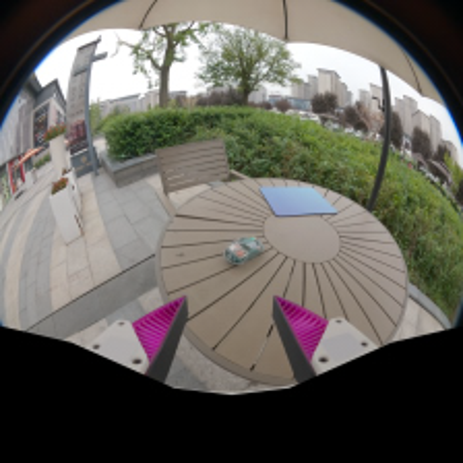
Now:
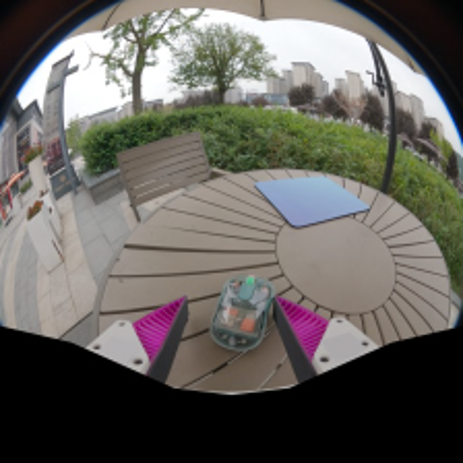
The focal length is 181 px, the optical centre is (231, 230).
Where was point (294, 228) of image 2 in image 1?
[277, 216]
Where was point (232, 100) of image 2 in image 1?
[255, 100]
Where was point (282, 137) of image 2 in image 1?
[295, 147]
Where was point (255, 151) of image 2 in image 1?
[270, 157]
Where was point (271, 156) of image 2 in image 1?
[284, 162]
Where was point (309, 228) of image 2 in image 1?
[285, 218]
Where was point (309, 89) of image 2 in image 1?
[331, 98]
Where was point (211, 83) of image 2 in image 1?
[237, 84]
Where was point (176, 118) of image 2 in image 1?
[201, 116]
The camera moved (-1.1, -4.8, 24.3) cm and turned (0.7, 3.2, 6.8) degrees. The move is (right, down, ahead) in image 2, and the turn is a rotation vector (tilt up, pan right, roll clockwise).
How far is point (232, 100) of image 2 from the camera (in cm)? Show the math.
In image 1: (255, 100)
Lens distortion: too large to triangulate
Depth by eye: about 494.0 cm
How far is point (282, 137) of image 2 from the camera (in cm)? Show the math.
In image 1: (295, 147)
Lens distortion: too large to triangulate
Depth by eye: about 172.2 cm
